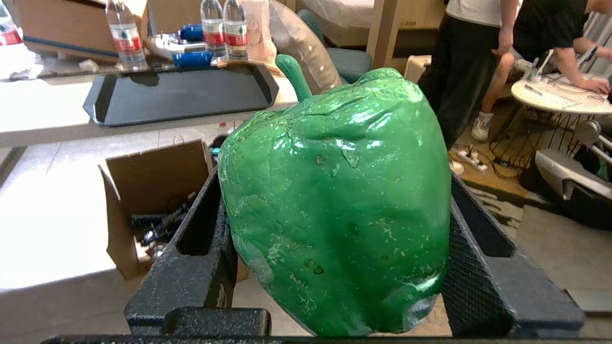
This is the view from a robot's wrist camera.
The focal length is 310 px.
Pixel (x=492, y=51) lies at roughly 5 feet from the camera.
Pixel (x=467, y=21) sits 5 feet from the camera.
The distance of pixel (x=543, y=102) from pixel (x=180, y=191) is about 7 feet.
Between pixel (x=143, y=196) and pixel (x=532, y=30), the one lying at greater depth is pixel (x=532, y=30).
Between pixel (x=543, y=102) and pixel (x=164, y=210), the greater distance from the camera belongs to pixel (x=543, y=102).
